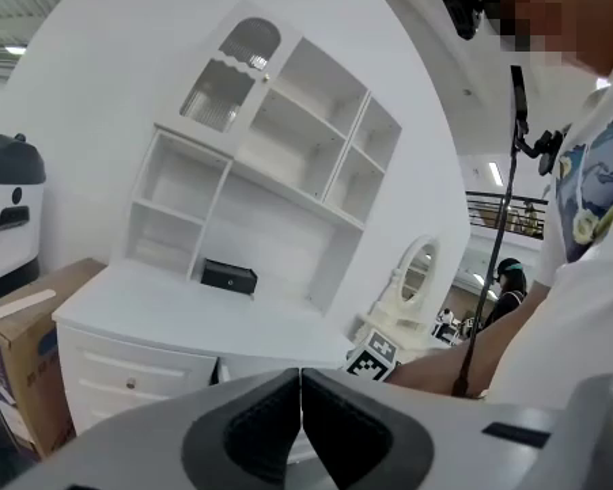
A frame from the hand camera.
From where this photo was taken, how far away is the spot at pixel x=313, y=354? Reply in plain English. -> Roughly 58.3 cm.
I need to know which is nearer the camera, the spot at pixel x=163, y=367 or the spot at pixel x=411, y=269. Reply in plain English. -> The spot at pixel x=163, y=367 is closer to the camera.
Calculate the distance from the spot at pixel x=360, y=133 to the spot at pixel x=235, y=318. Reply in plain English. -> Best guess: 115.4 cm.
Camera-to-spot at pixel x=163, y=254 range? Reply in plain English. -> Approximately 79.0 cm.
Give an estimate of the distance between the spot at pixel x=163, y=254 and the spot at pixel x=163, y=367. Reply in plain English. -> The distance is about 57.9 cm.
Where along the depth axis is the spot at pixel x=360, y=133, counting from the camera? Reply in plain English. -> Depth: 111.7 cm.
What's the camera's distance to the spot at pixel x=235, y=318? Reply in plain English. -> The spot at pixel x=235, y=318 sits about 61.4 cm away.
